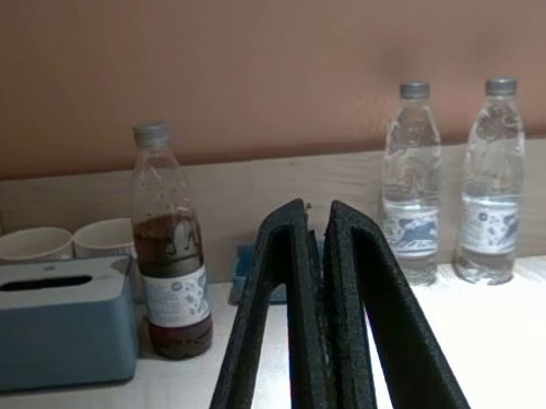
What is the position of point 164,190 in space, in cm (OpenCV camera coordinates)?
(-10.1, -1.2, 65.2)

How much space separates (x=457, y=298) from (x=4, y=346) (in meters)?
0.475

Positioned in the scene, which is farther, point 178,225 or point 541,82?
point 541,82

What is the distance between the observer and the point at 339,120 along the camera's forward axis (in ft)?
2.715

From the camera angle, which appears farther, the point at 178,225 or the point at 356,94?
the point at 356,94

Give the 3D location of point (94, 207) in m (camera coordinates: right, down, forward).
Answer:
(-0.207, 0.005, 0.816)

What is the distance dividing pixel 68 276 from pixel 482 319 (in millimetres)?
425

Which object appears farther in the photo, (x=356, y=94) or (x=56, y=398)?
(x=356, y=94)

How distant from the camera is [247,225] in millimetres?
837

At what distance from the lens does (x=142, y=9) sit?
2.507 ft

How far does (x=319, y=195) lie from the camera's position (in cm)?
83.2

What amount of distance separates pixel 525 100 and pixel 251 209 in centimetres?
34.2

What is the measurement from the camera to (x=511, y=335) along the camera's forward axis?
2.305ft

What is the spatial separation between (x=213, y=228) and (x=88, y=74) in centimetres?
22.2

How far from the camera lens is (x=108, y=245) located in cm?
77.6

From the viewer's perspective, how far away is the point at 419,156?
772 millimetres

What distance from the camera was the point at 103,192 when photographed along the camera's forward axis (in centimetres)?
81.2

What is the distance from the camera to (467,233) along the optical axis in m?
0.809

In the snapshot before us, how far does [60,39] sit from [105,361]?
35.1 cm

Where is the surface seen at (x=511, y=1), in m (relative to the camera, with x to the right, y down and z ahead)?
(0.260, -0.221, 0.800)

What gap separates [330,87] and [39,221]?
0.367 metres
